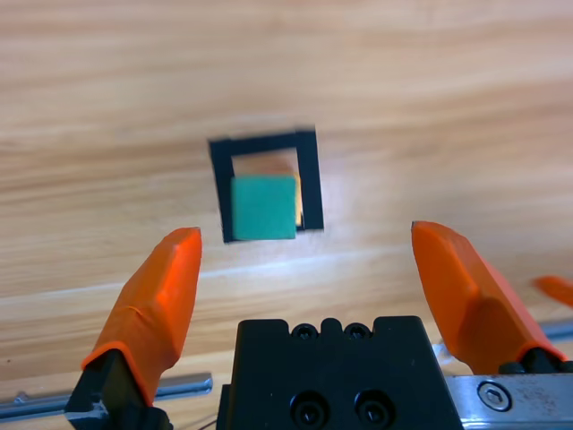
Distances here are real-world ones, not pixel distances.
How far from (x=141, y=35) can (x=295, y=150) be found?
17.3 centimetres

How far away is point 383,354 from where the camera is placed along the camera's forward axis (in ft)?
0.23

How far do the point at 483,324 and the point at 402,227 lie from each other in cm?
27.7

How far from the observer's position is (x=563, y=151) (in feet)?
1.18

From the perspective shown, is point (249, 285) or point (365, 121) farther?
point (249, 285)

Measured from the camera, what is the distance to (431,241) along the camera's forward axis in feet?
0.40

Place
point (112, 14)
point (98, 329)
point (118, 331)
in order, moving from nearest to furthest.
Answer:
point (118, 331) < point (112, 14) < point (98, 329)

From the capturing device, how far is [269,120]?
33.3cm

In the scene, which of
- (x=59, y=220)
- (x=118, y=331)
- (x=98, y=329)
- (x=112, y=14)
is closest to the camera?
(x=118, y=331)

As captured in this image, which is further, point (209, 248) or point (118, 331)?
point (209, 248)

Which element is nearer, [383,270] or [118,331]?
[118,331]

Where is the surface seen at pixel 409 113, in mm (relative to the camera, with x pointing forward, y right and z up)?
(341, 120, 101)

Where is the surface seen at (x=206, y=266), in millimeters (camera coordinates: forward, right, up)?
(358, -81, -50)

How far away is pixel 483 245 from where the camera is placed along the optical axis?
374mm

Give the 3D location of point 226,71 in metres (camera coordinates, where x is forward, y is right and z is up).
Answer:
(0.322, -0.055, 0.135)

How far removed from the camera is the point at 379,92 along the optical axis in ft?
1.10

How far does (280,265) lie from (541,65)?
32.3 cm

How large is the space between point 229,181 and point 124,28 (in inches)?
6.44

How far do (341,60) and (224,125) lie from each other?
12.5cm

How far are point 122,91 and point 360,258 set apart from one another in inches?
11.05

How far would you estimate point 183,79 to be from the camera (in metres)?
0.32

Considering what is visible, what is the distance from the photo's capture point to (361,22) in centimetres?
32.1

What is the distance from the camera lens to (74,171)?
1.086 feet
